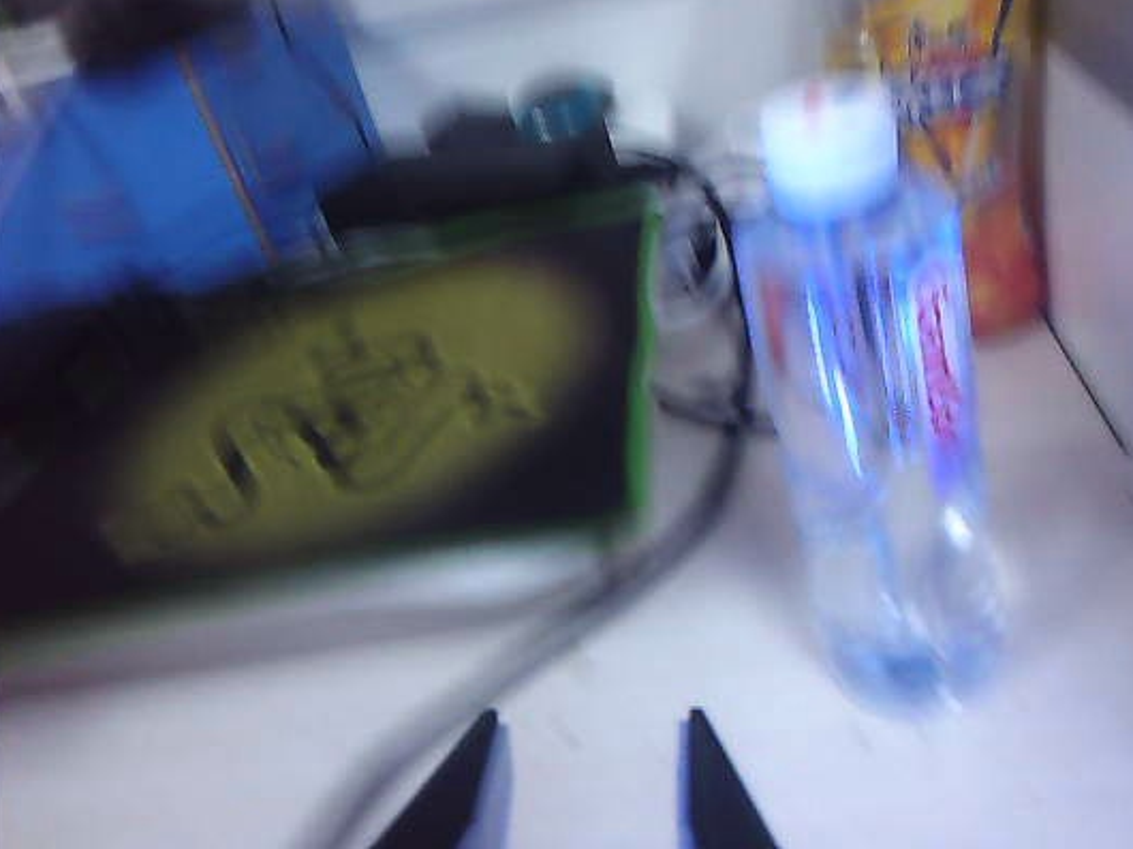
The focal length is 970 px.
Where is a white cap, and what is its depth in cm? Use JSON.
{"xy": [830, 142], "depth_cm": 22.0}
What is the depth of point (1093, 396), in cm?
41.2
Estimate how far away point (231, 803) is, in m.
0.330
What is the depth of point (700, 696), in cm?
32.4
